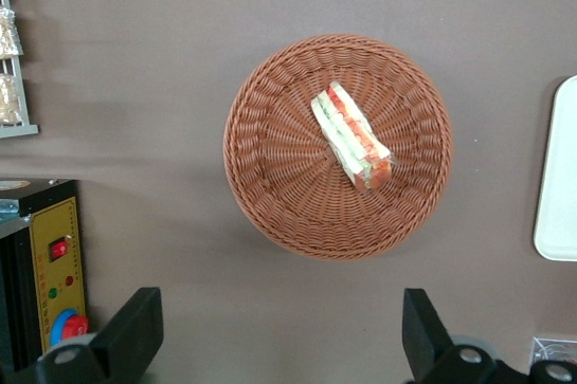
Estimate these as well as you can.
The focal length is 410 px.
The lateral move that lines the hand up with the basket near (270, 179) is 0.050 metres left.
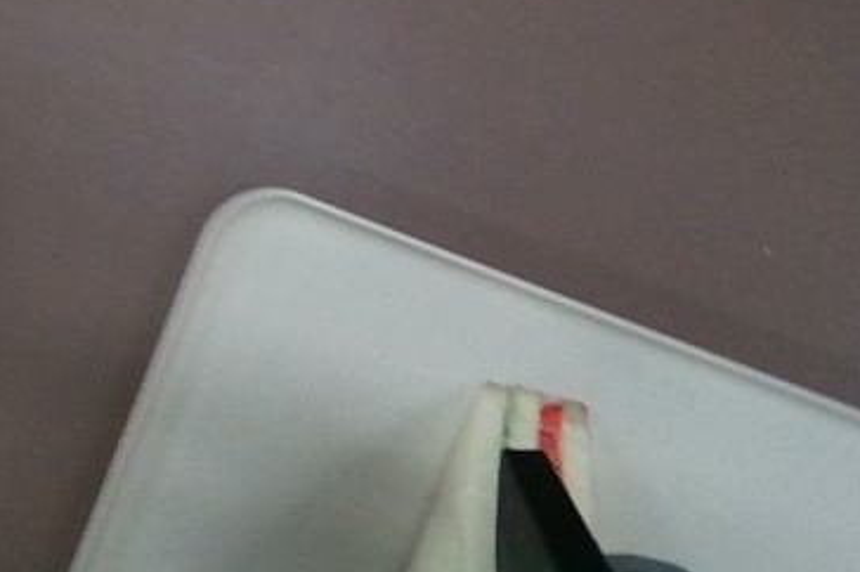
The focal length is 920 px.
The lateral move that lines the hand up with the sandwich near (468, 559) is 0.084 metres right.
